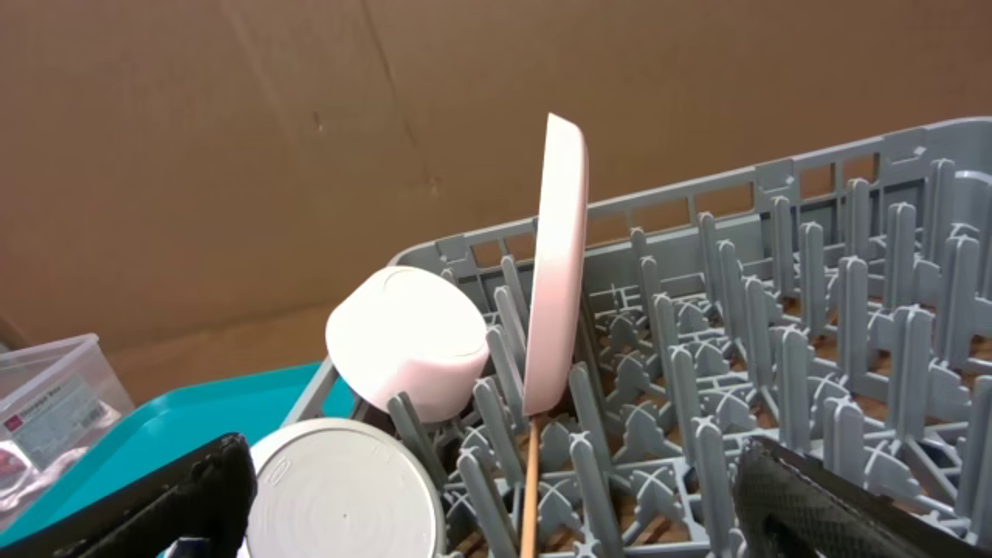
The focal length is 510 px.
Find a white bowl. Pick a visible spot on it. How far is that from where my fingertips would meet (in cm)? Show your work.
Where the fingertips would meet: at (490, 461), depth ≈ 9.5 cm
White bowl: at (411, 341), depth ≈ 33.1 cm
Ahead = object depth - fingertip depth = 33.1 - 9.5 = 23.6 cm
Right of the fingertips ≈ -5.2 cm
Down from the fingertips ≈ 0.8 cm
Total distance = sqrt(ahead^2 + right^2 + down^2) = sqrt(23.6^2 + (-5.2)^2 + 0.8^2) = 24.2 cm
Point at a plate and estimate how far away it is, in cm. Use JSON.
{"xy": [558, 264], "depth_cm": 23.4}
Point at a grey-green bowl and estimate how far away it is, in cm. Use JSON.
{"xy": [341, 496], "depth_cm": 21.8}
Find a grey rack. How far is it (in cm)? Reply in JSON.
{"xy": [808, 309], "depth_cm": 36.0}
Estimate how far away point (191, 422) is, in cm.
52.0
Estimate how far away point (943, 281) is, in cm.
28.8
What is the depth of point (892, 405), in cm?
26.1
